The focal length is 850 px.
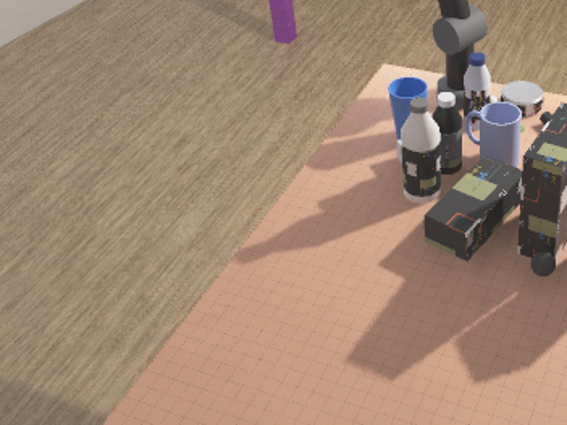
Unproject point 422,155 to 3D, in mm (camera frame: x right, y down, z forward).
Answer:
(230, -94, 1395)

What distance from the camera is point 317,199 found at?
4.951 feet

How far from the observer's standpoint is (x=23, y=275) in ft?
9.224

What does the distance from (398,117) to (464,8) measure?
242 mm

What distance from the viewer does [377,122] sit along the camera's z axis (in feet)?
5.460

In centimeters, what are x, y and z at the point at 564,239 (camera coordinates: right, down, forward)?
(45.0, 4.6, 132.2)

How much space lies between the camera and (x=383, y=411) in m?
1.157

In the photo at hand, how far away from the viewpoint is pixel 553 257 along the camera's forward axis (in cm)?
127.8

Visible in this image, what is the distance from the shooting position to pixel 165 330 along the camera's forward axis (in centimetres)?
254.9

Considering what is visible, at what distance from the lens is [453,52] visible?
1581 mm

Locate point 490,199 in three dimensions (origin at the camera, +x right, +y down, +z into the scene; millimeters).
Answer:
(336, -20, 1357)

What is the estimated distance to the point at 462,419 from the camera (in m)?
1.128

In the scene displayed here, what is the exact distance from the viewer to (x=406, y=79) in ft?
5.154
